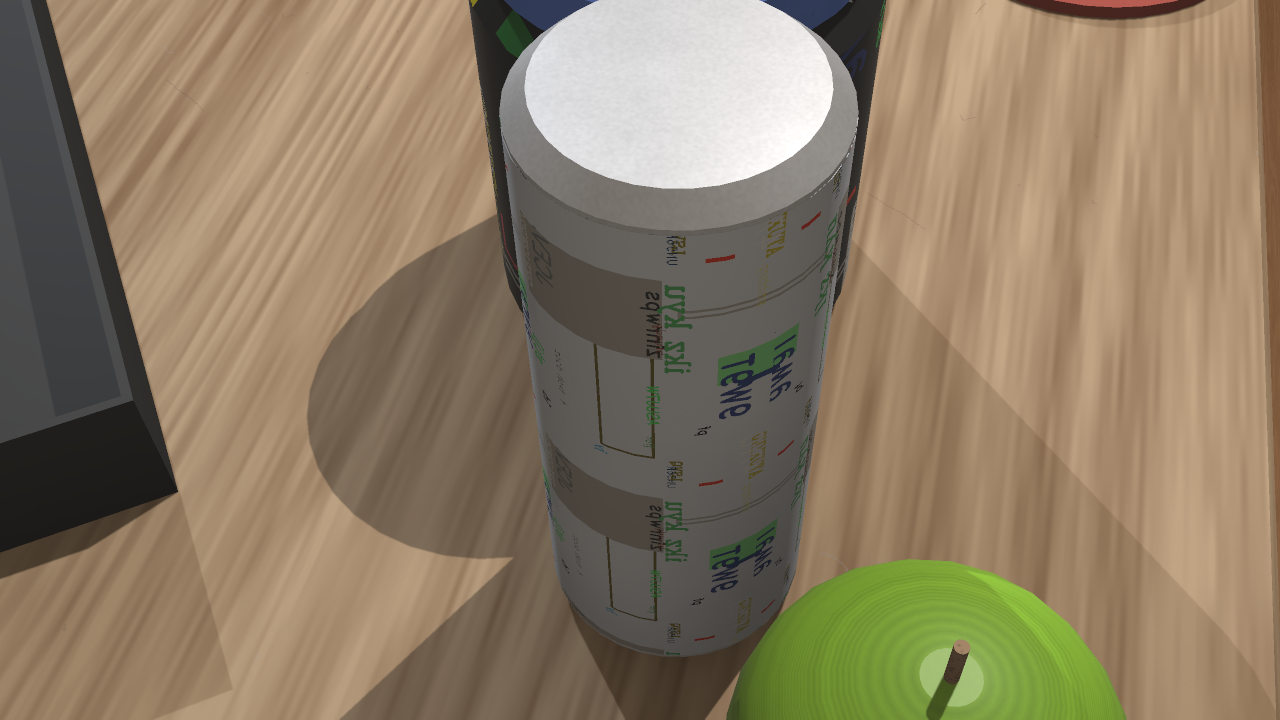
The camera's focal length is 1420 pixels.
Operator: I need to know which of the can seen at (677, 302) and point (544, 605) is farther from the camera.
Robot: Point (544, 605).
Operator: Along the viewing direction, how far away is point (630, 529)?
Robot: ~25.5 centimeters.
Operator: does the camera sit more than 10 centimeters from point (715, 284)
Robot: Yes.
